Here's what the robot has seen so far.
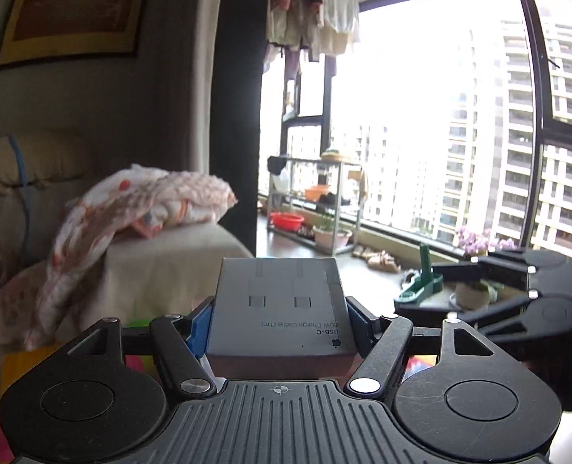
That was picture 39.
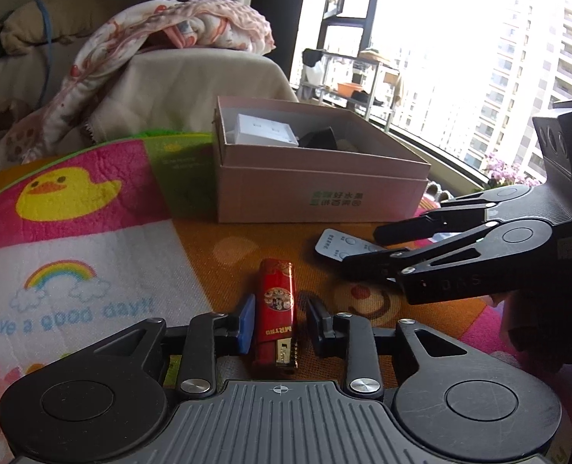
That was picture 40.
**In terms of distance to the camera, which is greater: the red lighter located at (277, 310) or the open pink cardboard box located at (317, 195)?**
The open pink cardboard box

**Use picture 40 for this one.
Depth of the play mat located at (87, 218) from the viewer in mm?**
202 millimeters

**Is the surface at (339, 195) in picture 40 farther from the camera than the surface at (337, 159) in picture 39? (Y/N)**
N

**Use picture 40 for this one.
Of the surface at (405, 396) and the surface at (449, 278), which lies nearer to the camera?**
The surface at (405, 396)

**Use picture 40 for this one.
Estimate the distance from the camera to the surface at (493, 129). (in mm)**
1687 millimeters

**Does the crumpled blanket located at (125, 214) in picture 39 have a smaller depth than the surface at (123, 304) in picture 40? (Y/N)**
N

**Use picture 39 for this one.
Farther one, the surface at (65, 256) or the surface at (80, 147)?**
The surface at (80, 147)

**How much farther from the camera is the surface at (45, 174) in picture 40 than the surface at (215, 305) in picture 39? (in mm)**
118 millimeters

